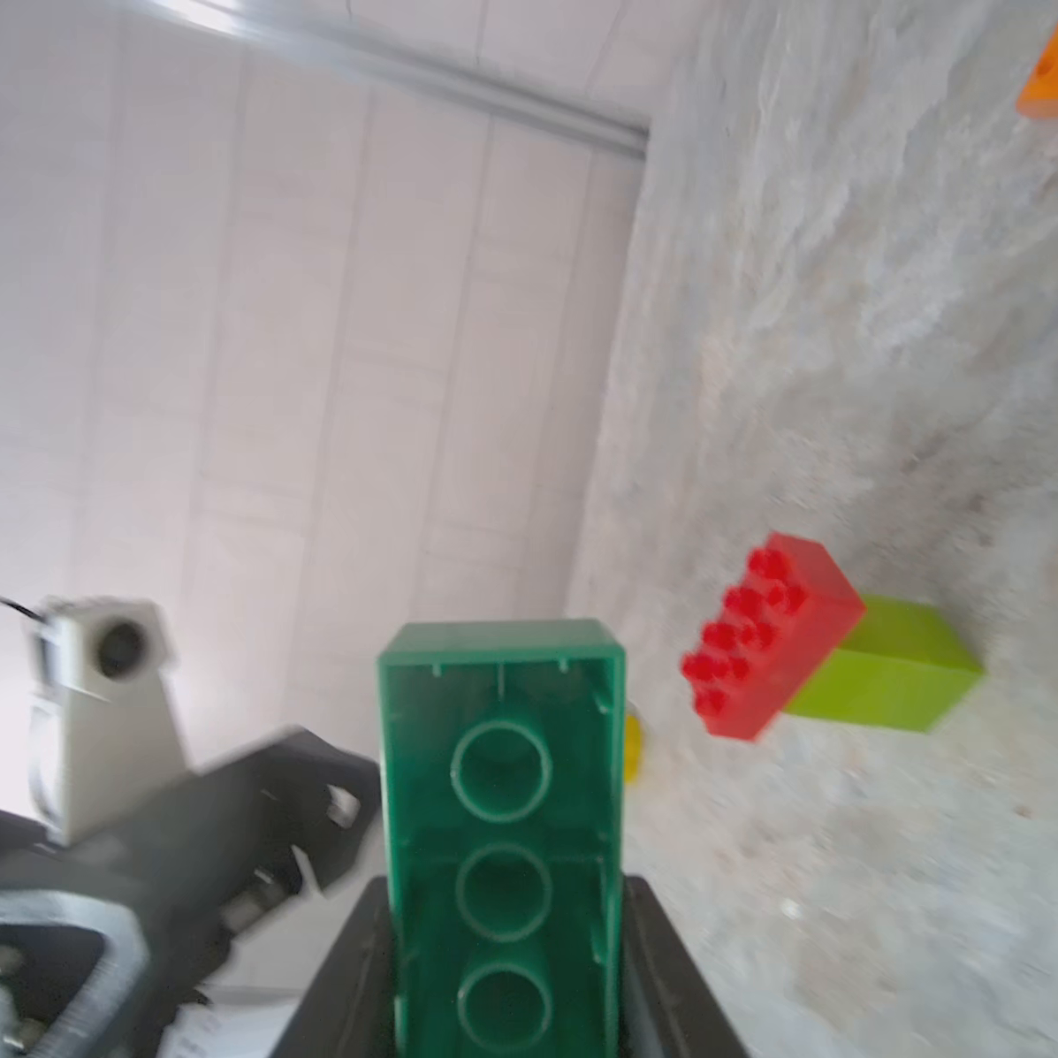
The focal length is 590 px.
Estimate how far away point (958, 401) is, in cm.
22.4
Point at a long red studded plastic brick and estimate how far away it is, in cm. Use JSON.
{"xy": [790, 609], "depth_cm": 18.0}
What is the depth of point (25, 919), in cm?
18.9
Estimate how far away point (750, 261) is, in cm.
38.8
